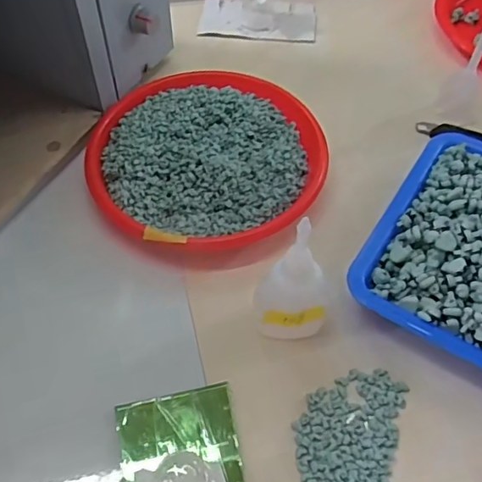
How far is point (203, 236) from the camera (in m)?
0.393
